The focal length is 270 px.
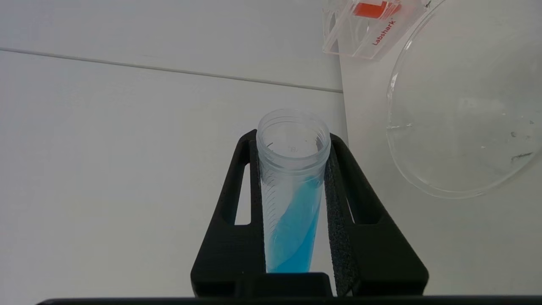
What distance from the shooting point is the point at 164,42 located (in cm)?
40.5

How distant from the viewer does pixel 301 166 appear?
0.11m

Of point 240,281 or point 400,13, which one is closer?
point 240,281

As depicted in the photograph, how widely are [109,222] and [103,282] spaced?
6.4cm

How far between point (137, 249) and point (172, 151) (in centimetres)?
12.3

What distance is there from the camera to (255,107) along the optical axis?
0.40 metres

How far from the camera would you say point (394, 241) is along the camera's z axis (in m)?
0.07

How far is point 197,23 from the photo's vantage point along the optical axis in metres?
0.43

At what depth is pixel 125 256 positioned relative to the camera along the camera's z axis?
306 millimetres

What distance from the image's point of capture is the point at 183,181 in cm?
34.7

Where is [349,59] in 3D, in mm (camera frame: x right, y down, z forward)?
(123, -138, 413)

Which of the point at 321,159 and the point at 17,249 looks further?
the point at 17,249

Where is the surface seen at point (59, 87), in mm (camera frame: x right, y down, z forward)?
(-273, -82, 354)

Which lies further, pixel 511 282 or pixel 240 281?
pixel 511 282

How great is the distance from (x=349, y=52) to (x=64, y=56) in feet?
1.24

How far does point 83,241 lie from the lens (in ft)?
1.00

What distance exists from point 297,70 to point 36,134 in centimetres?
36.6
